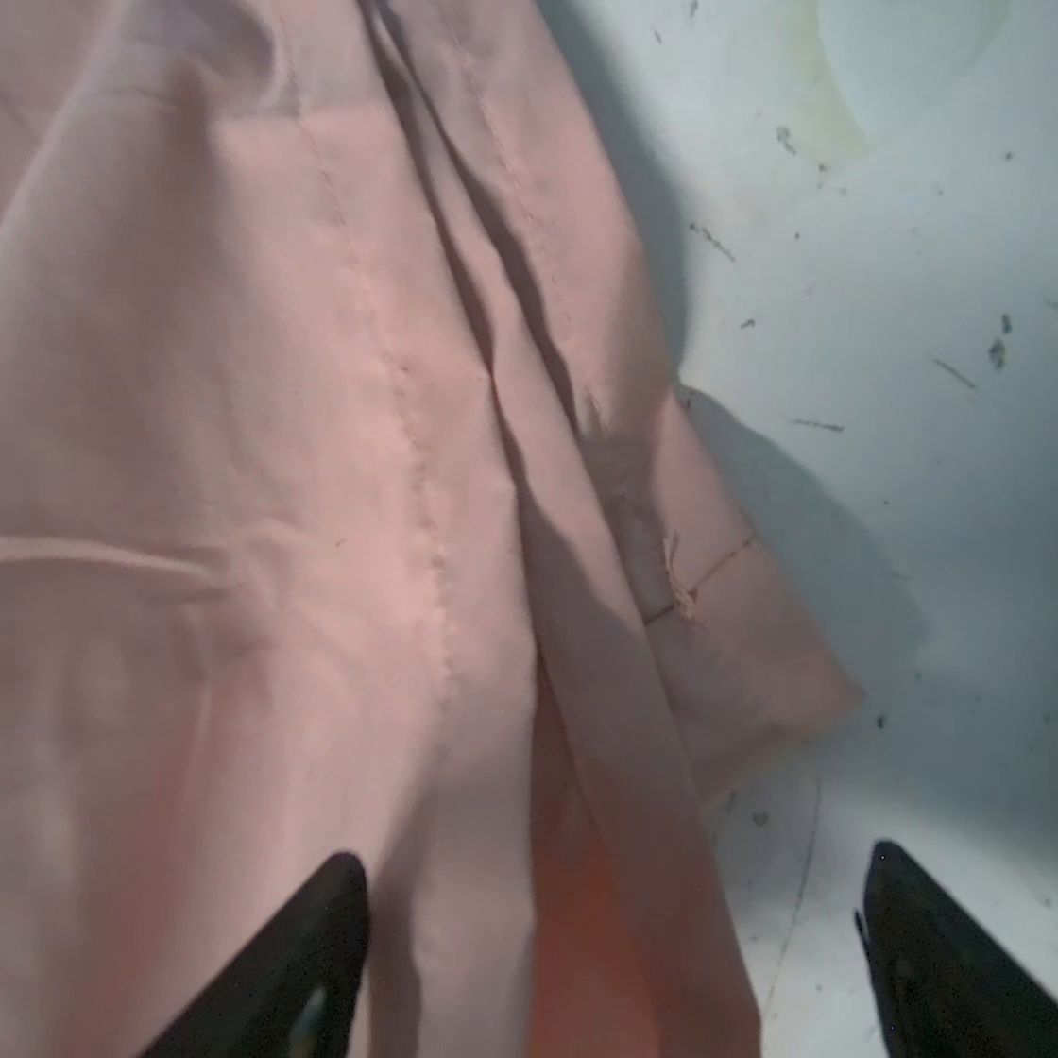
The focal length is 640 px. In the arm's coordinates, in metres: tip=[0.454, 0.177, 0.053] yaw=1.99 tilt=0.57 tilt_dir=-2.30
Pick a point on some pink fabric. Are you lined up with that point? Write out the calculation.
Pink fabric: pixel (221, 544)
Spot straight below the gripper: (640, 791)
Offset right in the picture ≈ -0.070 m
Offset up in the picture ≈ 0.047 m
Picture right, in the arm's axes = (cos(yaw), sin(yaw)) = (cos(1.99), sin(1.99)) = (-0.407, 0.913)
Picture up, in the arm's axes = (-sin(yaw), cos(yaw)) = (-0.913, -0.407)
Move = offset right × picture right + offset up × picture up = -0.070 × (-0.407, 0.913) + 0.047 × (-0.913, -0.407) = (-0.014, -0.083) m
Target = tip + move = (0.454, 0.177) + (-0.014, -0.083) = (0.440, 0.094) m
Distance to move = √((-0.014)² + (-0.083)²) = 0.084 m
Lined up (within 0.02 m)? 0.084 ≥ 0.02, so no
